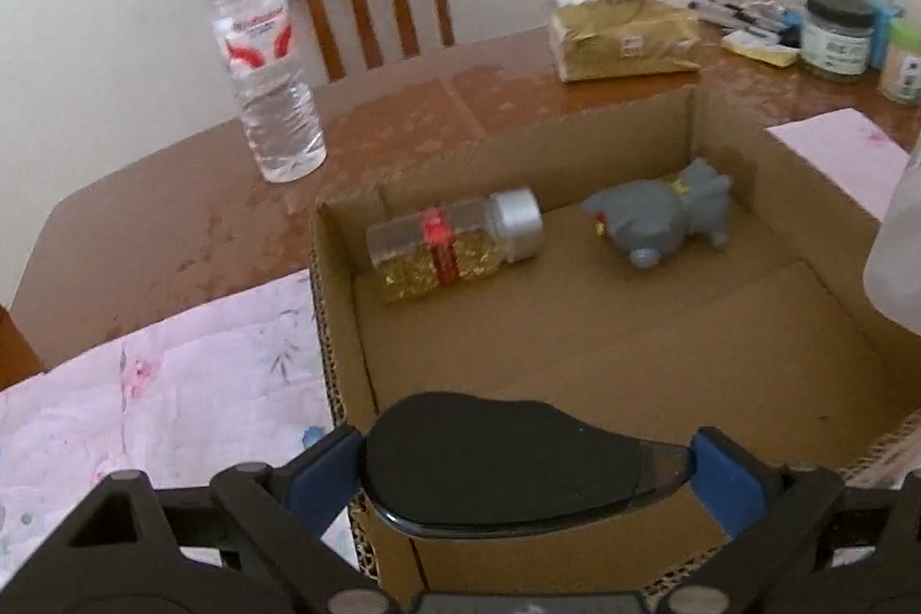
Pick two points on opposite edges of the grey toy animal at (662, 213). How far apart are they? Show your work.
Actual size ≈ 3.9 cm
Opposite edges: (652, 181), (675, 251)
Apparent size = √((675 - 652)² + (251 - 181)²) = 74 px
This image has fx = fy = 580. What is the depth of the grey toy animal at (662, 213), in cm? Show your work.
Depth = focal length · actual size / apparent size = 580 · 3.9 / 74 = 30.6 cm
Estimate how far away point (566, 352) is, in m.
0.28
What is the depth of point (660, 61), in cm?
48.5
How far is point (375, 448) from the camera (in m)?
0.13
